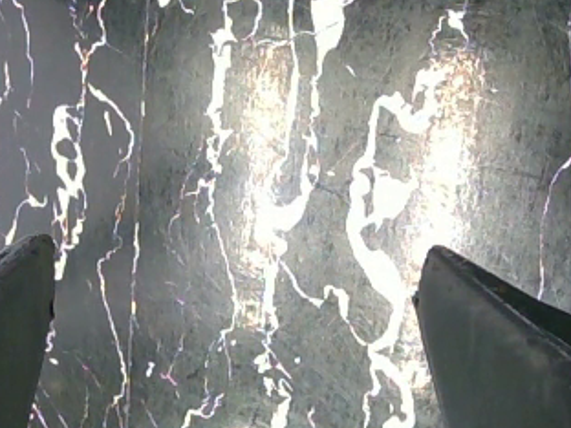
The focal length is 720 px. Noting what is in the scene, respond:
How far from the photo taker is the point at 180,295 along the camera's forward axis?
31.0cm

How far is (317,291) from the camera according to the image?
0.266 meters

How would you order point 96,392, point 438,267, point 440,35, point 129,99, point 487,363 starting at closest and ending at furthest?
point 487,363
point 438,267
point 440,35
point 129,99
point 96,392

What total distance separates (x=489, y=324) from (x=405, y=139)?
130 mm

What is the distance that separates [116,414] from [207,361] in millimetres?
78

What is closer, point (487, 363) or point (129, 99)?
point (487, 363)

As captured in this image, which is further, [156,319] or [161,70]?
[156,319]

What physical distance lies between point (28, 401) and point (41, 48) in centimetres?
24.6

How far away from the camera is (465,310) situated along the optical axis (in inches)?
4.76

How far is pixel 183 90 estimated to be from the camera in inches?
11.28

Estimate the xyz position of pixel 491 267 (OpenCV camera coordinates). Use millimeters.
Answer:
(62, 16, 224)

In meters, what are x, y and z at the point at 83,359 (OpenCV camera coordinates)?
(-0.103, 0.074, 0.363)

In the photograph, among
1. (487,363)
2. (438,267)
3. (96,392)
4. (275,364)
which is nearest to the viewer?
(487,363)

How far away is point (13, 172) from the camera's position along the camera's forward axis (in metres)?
0.372

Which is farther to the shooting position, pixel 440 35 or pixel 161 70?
pixel 161 70

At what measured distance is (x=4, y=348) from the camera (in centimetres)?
11.8

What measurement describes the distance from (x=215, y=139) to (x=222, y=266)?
51mm

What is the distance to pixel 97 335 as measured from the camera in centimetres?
35.1

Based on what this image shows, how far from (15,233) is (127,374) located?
0.340 ft

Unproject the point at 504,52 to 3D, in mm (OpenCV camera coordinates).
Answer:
(63, -47, 208)

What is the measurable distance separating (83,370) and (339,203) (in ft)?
0.607

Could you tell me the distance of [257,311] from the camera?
0.285 meters

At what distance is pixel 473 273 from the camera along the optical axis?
0.409 ft
